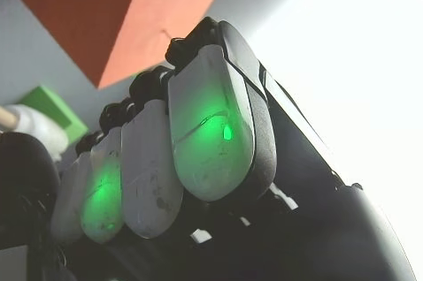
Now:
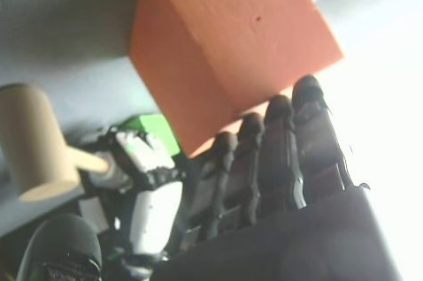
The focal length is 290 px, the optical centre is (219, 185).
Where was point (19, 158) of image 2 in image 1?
out of view
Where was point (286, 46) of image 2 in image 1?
out of view
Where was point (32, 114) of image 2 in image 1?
out of view
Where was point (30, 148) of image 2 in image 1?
out of view
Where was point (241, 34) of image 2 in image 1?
out of view
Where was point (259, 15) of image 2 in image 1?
out of view
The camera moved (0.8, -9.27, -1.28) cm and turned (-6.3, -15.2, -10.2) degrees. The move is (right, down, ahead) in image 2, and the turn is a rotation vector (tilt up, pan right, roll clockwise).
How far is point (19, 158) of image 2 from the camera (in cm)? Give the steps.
In image 1: out of view, so can't triangulate
Depth by eye ≈ 19.2 cm
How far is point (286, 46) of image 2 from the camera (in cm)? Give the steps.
In image 1: out of view, so can't triangulate
Depth by eye ≈ 18.8 cm
